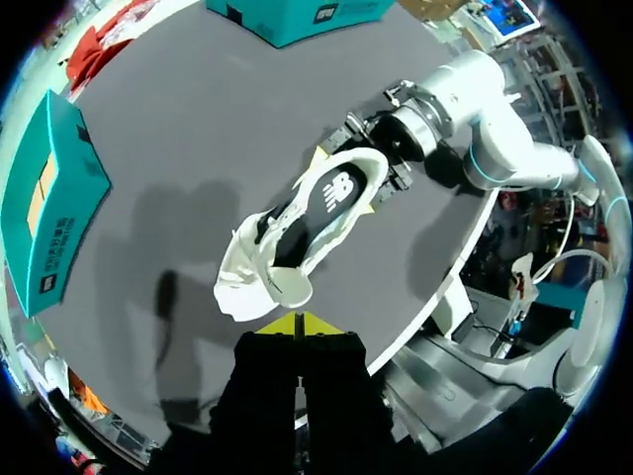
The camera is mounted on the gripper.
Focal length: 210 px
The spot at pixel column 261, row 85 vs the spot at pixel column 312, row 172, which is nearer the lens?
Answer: The spot at pixel column 312, row 172
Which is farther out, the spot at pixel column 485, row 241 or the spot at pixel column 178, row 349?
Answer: The spot at pixel column 485, row 241
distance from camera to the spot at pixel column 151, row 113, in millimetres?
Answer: 242 mm
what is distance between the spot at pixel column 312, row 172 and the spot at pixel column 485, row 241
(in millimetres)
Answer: 1943 mm
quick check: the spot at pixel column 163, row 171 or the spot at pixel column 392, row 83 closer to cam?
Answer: The spot at pixel column 163, row 171
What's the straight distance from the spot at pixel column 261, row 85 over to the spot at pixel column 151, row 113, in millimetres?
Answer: 205 mm
